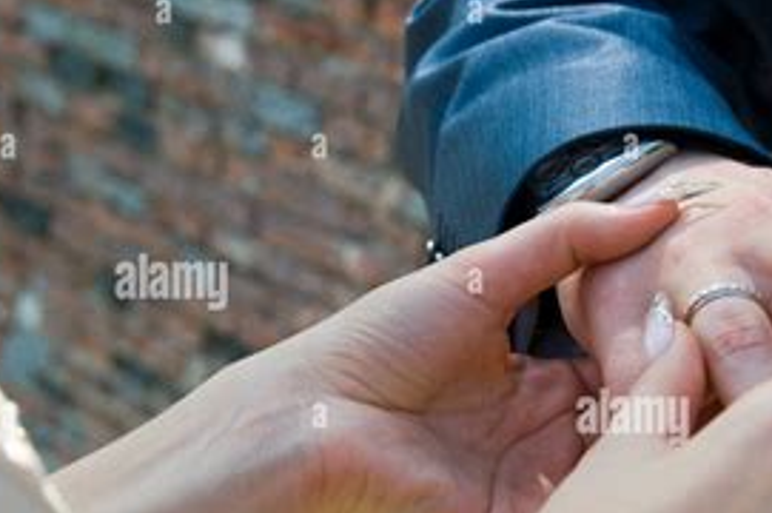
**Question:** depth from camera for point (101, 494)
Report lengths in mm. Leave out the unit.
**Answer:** 796

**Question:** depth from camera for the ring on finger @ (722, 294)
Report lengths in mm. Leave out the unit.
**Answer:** 770

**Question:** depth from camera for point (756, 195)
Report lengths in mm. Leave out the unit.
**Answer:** 796

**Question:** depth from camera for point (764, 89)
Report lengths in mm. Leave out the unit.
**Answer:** 907

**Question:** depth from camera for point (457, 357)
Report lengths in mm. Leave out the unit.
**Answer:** 830

